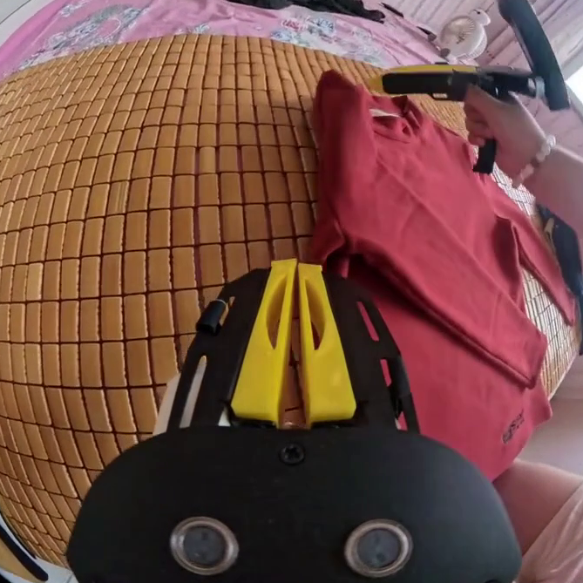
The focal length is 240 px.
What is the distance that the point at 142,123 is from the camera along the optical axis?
235 mm

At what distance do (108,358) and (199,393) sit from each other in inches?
7.29

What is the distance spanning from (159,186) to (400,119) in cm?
40.0

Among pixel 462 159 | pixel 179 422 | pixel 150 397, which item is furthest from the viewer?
pixel 462 159

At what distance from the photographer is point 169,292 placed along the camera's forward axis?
0.21 meters

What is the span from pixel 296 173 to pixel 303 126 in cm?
9.1

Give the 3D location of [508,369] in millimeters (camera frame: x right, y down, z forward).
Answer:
(349, 140, 296)

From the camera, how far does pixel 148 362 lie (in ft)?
0.64

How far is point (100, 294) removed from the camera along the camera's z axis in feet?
0.63

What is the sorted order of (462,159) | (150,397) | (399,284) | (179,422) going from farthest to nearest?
(462,159) → (399,284) → (150,397) → (179,422)

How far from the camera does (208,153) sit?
0.25 metres

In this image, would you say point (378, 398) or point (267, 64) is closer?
point (378, 398)

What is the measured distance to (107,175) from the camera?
0.21 metres

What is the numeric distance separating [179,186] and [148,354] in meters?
0.17

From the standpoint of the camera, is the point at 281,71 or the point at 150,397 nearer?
the point at 150,397

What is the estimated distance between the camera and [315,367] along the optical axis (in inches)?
2.95

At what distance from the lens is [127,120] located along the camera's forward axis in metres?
0.23

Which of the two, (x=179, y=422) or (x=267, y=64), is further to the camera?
(x=267, y=64)

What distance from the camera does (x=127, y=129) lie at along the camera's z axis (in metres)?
0.23

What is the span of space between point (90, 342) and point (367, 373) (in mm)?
239

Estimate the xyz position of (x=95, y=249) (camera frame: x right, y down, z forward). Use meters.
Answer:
(-0.197, -0.035, 0.198)

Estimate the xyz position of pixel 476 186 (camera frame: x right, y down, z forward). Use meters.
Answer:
(0.370, -0.200, 0.372)

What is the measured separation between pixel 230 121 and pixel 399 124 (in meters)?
0.28
